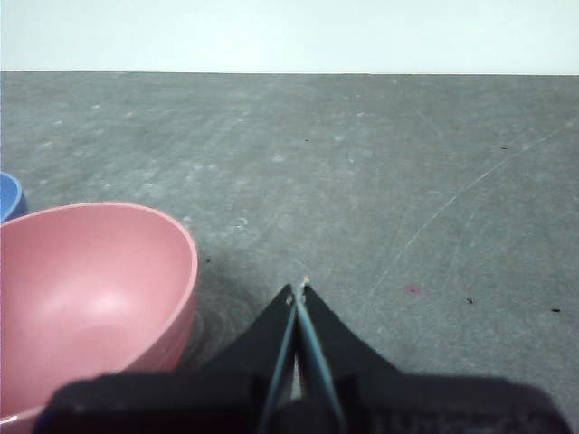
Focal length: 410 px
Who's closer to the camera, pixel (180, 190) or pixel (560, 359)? Closer: pixel (560, 359)
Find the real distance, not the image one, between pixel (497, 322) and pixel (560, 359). Straight line: 3.9cm.
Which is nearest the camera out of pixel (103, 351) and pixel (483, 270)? Going with pixel (103, 351).
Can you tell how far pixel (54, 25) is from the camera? It's roughly 83.4cm from the lens.
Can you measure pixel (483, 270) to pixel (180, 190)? ~29.7cm
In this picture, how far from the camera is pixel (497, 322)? Looks like 26.4cm.
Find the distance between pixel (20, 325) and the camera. It's 24.8cm away.
